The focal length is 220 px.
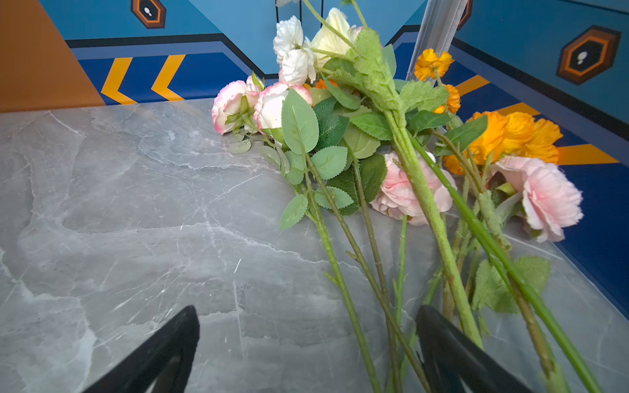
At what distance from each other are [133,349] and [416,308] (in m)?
0.20

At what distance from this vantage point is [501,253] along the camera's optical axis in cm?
13.1

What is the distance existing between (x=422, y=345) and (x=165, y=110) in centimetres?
41.7

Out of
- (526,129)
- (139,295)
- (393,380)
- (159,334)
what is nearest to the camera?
(159,334)

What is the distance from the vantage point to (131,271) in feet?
0.60

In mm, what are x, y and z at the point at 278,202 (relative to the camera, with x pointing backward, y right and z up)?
(-230, -30, -12)

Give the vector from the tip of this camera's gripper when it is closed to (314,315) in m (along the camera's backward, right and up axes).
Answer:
(-0.067, 0.007, -0.036)

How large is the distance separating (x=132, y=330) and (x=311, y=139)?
0.19 meters

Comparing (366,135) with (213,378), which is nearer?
(213,378)

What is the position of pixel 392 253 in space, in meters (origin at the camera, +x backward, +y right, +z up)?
(-0.191, 0.074, -0.052)

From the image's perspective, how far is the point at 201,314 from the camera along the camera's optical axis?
0.16 meters

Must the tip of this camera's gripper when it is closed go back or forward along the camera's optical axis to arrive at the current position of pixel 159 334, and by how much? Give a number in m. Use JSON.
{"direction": "back", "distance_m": 0.019}

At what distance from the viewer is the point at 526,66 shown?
0.27 m

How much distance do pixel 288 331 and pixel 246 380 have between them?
0.114 ft

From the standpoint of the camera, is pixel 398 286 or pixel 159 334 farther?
pixel 398 286

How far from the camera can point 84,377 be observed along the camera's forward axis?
0.14 metres

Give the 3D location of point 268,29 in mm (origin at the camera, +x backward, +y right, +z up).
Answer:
(-363, -63, 247)

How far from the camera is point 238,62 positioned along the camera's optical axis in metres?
0.39

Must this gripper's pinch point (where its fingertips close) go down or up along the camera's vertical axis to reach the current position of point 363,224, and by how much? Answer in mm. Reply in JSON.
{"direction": "up", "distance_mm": 19}

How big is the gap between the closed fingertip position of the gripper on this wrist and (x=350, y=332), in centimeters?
8.0

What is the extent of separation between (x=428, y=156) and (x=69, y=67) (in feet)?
1.77

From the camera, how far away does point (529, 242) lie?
19.8 centimetres

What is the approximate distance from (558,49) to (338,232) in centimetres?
30.0

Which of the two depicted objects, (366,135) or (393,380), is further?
(366,135)

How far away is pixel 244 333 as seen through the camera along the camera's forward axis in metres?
0.15

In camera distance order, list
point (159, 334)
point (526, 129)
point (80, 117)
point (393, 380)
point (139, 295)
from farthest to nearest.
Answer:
1. point (80, 117)
2. point (526, 129)
3. point (139, 295)
4. point (393, 380)
5. point (159, 334)

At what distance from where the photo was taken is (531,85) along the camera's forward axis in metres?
0.26
